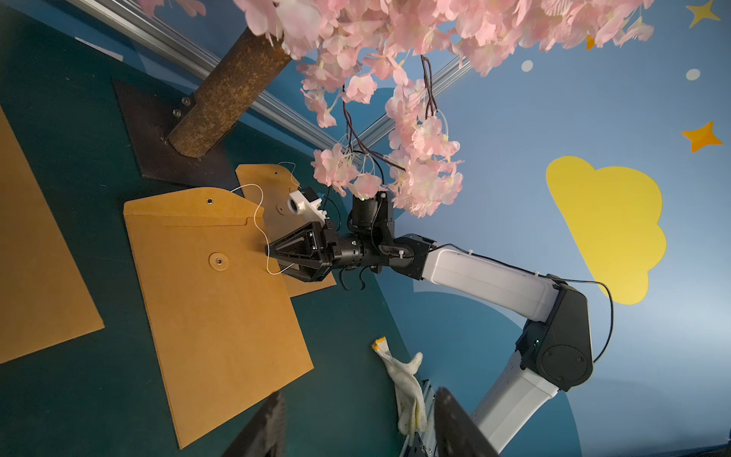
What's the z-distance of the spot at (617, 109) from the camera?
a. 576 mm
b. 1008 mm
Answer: a
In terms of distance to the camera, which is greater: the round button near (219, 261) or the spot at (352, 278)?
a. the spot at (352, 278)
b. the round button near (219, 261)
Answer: a
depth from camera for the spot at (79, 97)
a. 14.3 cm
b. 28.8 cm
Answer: b
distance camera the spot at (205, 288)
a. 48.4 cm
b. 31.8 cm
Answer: b
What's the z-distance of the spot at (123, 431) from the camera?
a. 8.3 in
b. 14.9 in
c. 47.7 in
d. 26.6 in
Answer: a
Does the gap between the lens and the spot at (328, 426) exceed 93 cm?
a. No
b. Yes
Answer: a
